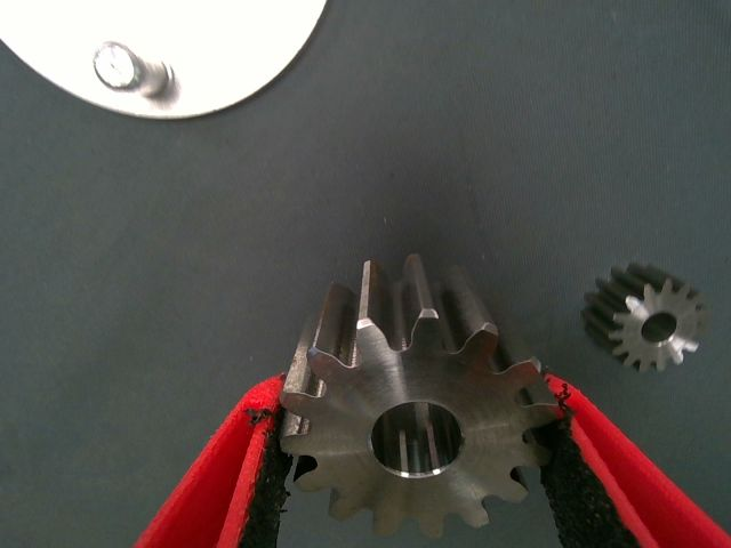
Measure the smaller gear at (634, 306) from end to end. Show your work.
Actual size ≈ 4.5 cm
Opposite edges: (603, 280), (687, 350)
Size in the image = √((687 - 603)² + (350 - 280)²) = 109 px
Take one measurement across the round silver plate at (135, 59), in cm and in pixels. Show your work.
Actual size ≈ 9.8 cm
Opposite edges: (23, 59), (291, 59)
Size in the image = 291 - 23 = 268 px
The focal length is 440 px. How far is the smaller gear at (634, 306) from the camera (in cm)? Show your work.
Depth = focal length · actual size / size in the image = 440 · 4.5 / 109 = 18.2 cm
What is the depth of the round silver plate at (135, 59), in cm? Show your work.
Depth = focal length · actual size / size in the image = 440 · 9.8 / 268 = 16.1 cm
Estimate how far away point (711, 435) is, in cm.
22.1
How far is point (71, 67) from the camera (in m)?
0.162
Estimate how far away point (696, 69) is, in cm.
17.4
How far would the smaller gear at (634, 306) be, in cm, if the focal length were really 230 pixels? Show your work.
Depth = focal length · actual size / size in the image = 230 · 4.5 / 109 = 9.5 cm
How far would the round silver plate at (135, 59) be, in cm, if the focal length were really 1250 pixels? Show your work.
Depth = focal length · actual size / size in the image = 1250 · 9.8 / 268 = 45.7 cm
